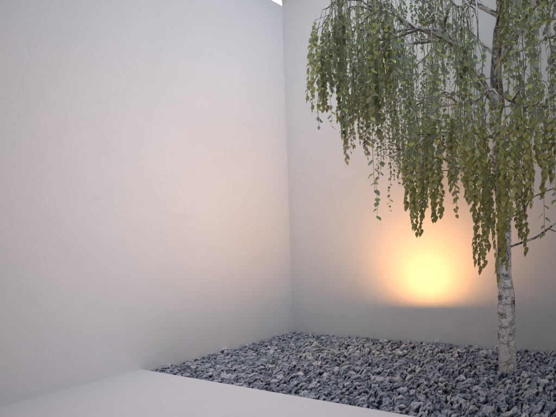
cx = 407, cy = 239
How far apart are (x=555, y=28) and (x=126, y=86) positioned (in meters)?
2.90

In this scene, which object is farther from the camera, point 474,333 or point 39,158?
point 474,333

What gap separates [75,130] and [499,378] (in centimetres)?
311

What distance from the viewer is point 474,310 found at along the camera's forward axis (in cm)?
351

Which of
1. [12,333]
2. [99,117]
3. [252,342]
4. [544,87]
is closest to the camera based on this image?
[544,87]

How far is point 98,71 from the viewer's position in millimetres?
3060

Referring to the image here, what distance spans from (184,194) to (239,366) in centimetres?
142

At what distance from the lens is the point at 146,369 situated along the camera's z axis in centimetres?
326

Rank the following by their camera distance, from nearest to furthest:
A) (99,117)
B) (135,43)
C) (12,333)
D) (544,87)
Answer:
(544,87), (12,333), (99,117), (135,43)

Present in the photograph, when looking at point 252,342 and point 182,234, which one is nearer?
point 182,234

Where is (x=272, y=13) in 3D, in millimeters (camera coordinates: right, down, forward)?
(-1337, -2177, 4407)

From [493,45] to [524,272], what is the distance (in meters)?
1.56

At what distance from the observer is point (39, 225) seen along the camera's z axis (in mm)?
2748

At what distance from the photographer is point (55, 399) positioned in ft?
8.62

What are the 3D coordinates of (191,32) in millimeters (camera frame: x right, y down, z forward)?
(-1755, -1663, 3666)

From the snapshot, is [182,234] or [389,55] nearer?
[389,55]

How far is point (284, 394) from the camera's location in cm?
250

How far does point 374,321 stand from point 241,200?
160 cm

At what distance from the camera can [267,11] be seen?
436 centimetres

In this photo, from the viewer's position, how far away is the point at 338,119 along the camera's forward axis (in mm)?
2317

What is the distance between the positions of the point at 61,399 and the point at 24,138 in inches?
60.9

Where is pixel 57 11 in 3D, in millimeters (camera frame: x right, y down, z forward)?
(-2221, -1433, 2867)

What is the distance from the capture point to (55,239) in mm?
2815
